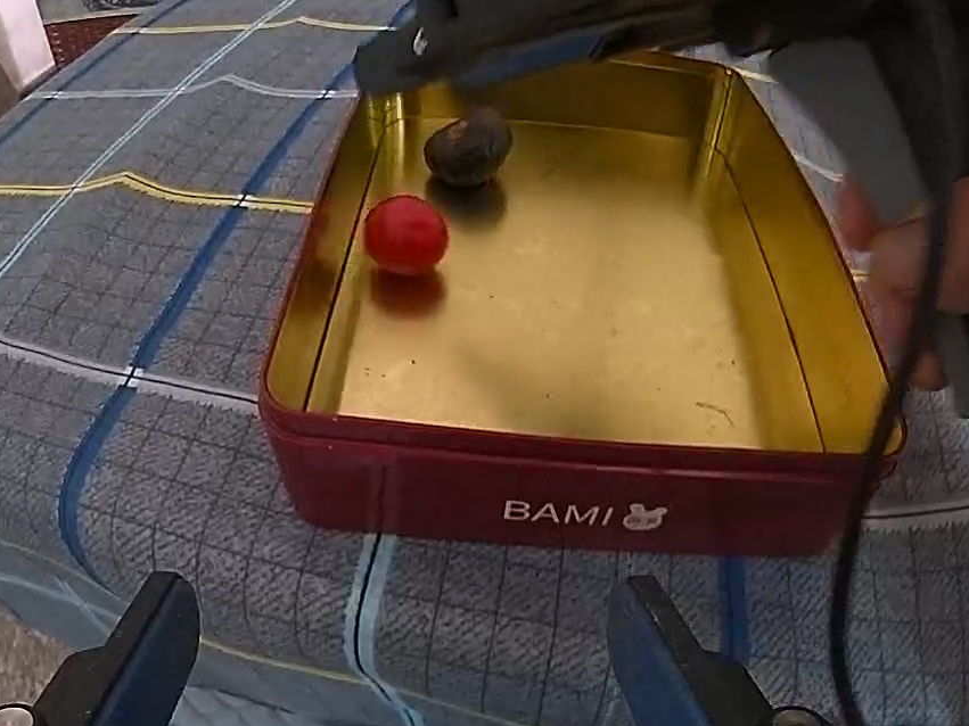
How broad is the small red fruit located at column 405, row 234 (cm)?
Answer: 3.2 cm
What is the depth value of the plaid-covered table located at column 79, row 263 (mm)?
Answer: 283 mm
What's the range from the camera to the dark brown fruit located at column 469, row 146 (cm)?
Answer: 28.6 cm
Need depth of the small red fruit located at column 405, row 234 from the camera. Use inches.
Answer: 9.8 in
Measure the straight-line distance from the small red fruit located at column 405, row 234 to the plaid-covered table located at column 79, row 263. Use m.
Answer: 0.148 m
